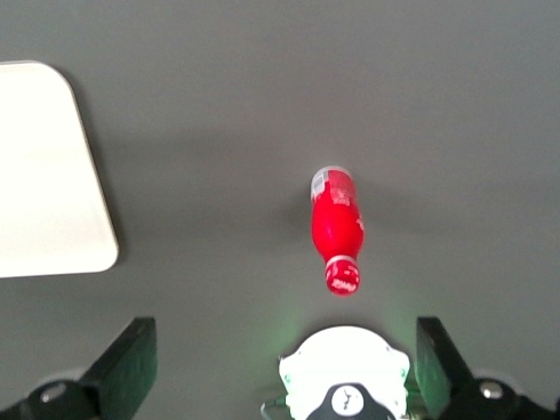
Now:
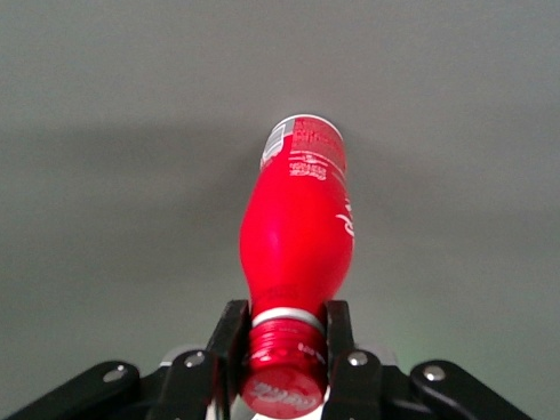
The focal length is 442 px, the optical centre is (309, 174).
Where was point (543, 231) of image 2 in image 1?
[462, 233]
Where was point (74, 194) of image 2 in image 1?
[201, 216]
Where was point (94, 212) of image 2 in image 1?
[211, 226]
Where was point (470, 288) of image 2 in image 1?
[422, 267]
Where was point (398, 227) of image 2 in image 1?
[378, 232]
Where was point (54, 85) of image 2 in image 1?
[197, 161]
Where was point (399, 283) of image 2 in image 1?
[380, 264]
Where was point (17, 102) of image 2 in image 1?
[177, 169]
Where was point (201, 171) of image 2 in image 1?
[270, 203]
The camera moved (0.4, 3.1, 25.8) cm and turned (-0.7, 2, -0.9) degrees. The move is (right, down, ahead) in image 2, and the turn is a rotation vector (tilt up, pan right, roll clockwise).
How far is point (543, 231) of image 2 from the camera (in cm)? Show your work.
In image 1: (462, 233)
Lens distortion: small
With the camera's turn undone = (462, 233) rotated by (0.7, -2, 0.9) degrees = (444, 229)
Disparity in x = 444 - 543 = -99 px
Pixels from centre = 444 - 309 = 135 px
Depth = (focal length * move right - pixels from centre * move ahead) / disparity = (442 * 0.4 - 135 * 25.8) / (-99) = (176.8 - 3483) / (-99) = -3306.2 / (-99) = 33.4 cm
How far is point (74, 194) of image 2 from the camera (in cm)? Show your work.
In image 1: (201, 216)
Lens distortion: small
With the camera's turn undone = (201, 216) rotated by (0.7, -2, 0.9) degrees = (184, 209)
Disparity in x = 184 - 74 = 110 px
Pixels from centre = 184 - 309 = -125 px
Depth = (focal length * move right - pixels from centre * move ahead) / disparity = (442 * 0.4 - (-125) * 25.8) / 110 = (176.8 - (-3225)) / 110 = 3401.8 / 110 = 30.9 cm
